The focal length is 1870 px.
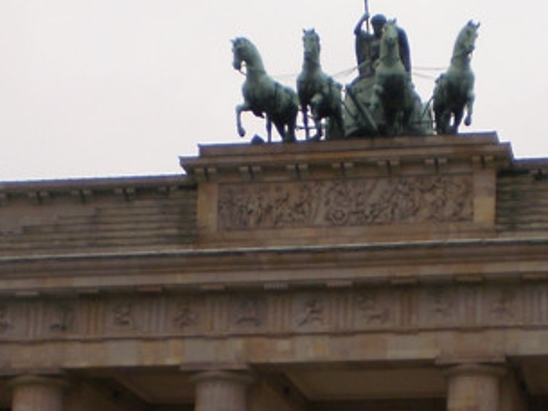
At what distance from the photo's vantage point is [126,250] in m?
41.2

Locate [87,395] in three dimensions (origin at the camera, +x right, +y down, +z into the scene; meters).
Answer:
(-4.22, 4.32, 42.82)

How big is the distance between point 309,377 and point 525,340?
6077mm

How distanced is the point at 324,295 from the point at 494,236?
3863 mm

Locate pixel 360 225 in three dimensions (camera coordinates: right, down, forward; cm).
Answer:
(187, 43, 4059)

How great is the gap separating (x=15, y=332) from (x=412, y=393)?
10282 millimetres

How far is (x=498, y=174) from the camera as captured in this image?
40.5 metres

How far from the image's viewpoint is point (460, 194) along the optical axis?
40.4m

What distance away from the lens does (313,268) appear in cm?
3971

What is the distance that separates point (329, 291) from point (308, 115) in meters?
4.64

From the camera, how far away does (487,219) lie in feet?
131

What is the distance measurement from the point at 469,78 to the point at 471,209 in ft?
11.1

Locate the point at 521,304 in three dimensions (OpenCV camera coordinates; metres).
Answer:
(5.22, 2.08, 39.21)

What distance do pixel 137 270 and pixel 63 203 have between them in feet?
10.1

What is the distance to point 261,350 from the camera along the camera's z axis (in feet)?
132

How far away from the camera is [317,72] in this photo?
4222 centimetres

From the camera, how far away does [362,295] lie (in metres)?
39.9

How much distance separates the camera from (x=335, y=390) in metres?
45.2
